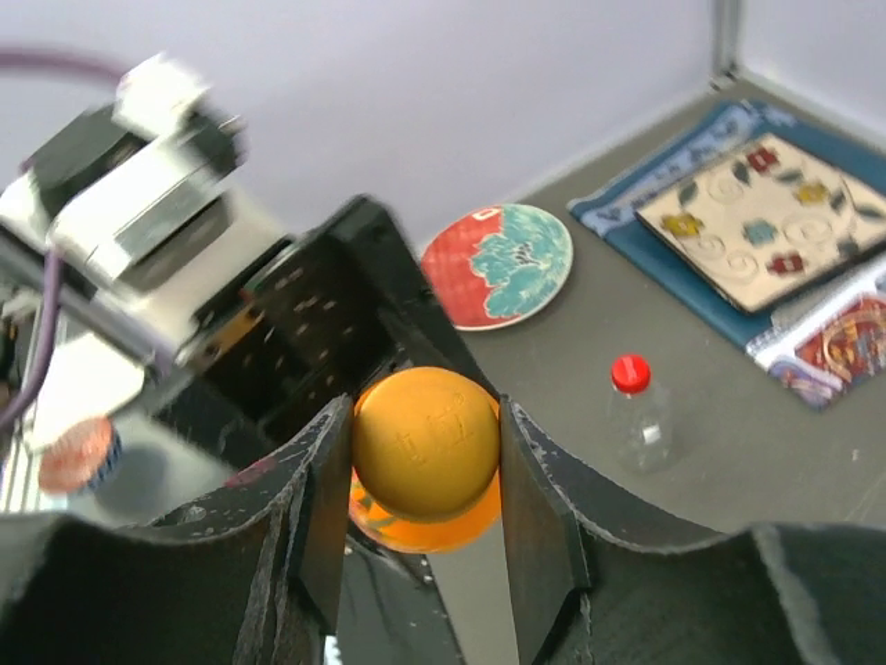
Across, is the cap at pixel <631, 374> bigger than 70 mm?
No
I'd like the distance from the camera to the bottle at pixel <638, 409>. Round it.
45 cm
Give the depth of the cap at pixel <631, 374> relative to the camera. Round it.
43 cm
